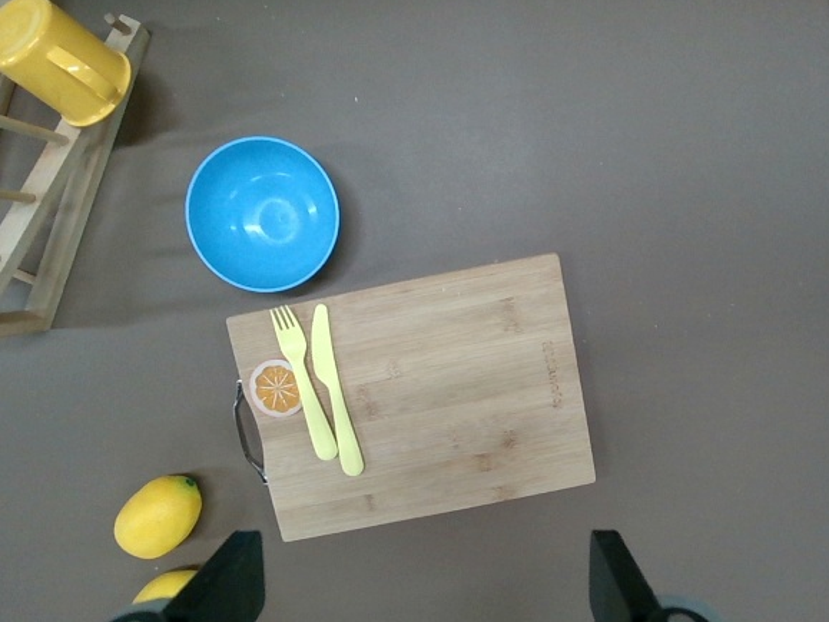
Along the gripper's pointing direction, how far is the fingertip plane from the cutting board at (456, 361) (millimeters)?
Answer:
I'd say 386 millimeters.
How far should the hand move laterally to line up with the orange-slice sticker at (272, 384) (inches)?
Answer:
7.0 inches left, roughly.
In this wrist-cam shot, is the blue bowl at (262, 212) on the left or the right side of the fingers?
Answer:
Looks like left.
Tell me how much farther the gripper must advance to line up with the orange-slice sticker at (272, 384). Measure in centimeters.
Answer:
About 37.9 centimeters, forward only.
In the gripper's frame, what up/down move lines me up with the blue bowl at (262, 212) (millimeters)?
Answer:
Shift 144 millimeters up.
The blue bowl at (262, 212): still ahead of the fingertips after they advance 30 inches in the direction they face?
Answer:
no
